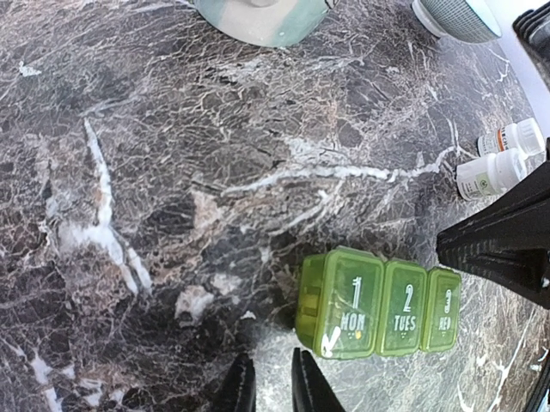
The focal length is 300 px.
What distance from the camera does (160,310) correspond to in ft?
0.320

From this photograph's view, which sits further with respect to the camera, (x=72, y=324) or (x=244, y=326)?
(x=244, y=326)

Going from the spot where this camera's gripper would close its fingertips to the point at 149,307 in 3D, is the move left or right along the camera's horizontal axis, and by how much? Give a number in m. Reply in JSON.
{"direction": "left", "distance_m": 0.045}

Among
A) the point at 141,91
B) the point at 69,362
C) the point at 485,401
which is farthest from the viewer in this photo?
the point at 485,401

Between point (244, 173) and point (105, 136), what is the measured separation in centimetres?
5.9

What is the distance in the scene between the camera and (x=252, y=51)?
13.5cm

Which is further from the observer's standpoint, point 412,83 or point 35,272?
point 412,83

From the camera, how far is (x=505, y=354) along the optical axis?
7.32 inches

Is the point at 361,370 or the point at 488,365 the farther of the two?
the point at 488,365

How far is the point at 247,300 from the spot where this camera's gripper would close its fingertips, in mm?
27

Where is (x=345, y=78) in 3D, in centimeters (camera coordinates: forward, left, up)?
(15.8, -4.6, 7.5)

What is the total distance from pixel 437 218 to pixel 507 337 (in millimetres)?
161

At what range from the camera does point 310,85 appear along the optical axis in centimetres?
14.5

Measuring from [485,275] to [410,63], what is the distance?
164mm

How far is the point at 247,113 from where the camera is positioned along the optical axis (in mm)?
127

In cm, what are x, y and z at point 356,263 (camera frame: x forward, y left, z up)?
(10.4, -3.2, -2.1)

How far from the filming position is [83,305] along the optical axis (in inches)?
3.42

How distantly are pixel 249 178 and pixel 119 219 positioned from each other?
54 millimetres

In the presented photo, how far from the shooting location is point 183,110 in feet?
0.379

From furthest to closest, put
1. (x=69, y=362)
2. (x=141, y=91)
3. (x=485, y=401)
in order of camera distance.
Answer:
(x=485, y=401) → (x=141, y=91) → (x=69, y=362)

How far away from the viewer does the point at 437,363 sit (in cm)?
14.6

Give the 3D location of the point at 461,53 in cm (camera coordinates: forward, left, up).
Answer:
(25.1, -21.7, 17.2)

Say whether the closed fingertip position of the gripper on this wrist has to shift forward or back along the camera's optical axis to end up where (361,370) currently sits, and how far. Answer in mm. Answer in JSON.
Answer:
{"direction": "forward", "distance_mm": 32}

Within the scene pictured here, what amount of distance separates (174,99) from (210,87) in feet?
0.058

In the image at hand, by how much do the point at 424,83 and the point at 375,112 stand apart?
0.254 ft

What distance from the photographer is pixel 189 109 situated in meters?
0.117

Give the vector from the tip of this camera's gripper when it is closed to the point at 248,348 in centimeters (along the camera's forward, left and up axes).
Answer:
(1.5, 1.0, -0.1)
